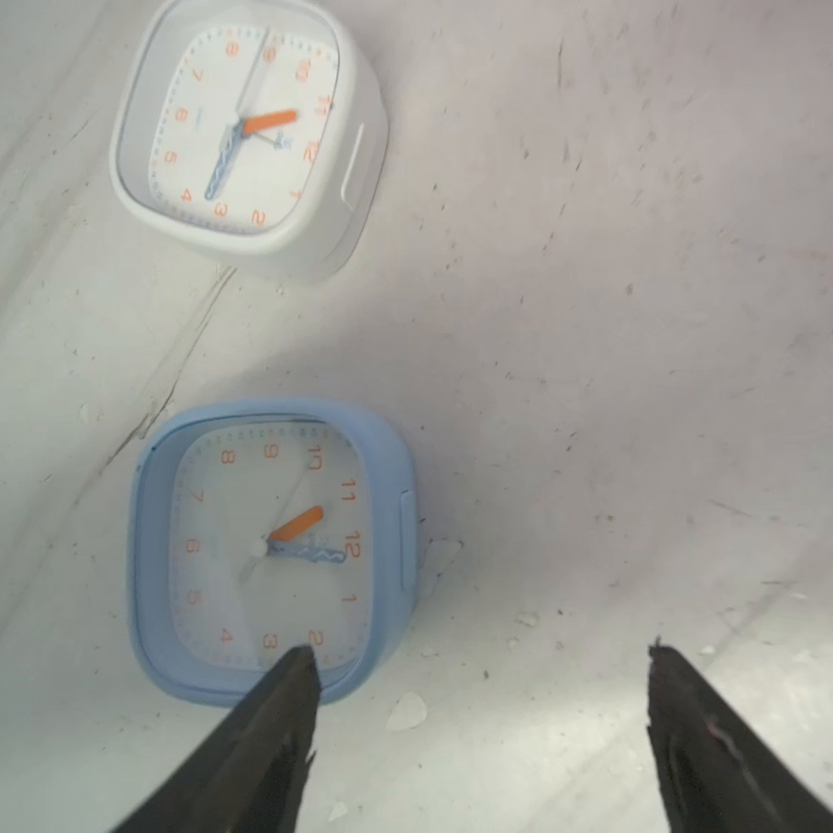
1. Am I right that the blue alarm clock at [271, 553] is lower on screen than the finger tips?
no
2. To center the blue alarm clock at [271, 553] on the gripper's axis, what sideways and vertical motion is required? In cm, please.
7.3 centimetres left, then 2.4 centimetres down
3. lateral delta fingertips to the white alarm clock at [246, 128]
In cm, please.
9.1 centimetres left
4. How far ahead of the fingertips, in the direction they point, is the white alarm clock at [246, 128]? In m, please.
0.141 metres
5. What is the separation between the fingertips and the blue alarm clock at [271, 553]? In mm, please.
97 millimetres
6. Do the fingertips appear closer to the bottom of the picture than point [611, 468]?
yes
